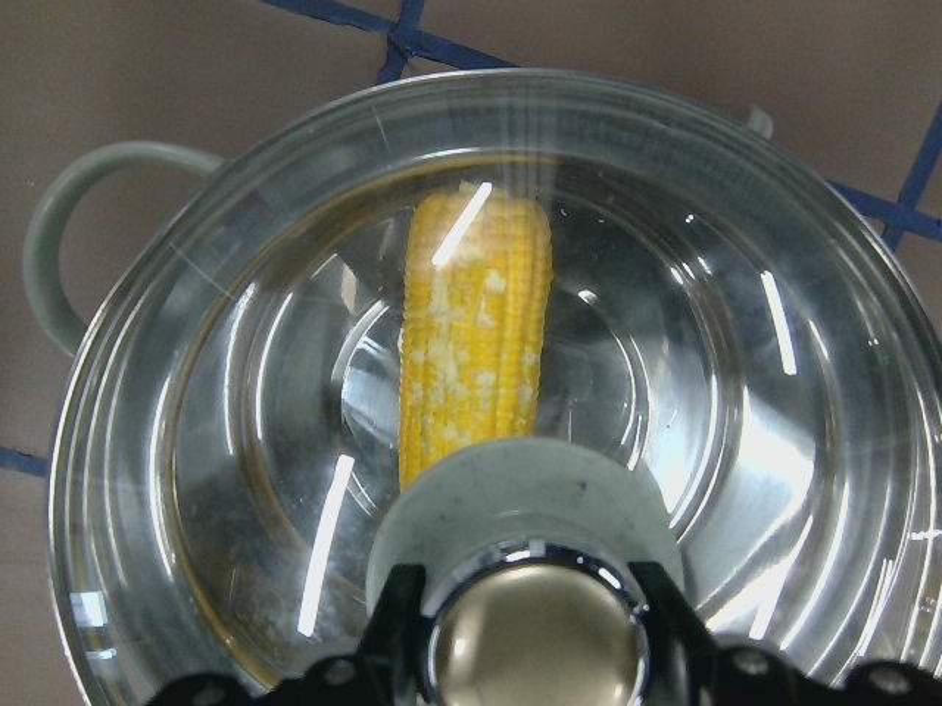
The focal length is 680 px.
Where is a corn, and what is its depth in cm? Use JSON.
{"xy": [474, 340], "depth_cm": 22.8}
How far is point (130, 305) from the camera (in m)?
0.181
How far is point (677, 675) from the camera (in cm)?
12.0
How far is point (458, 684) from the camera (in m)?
0.123
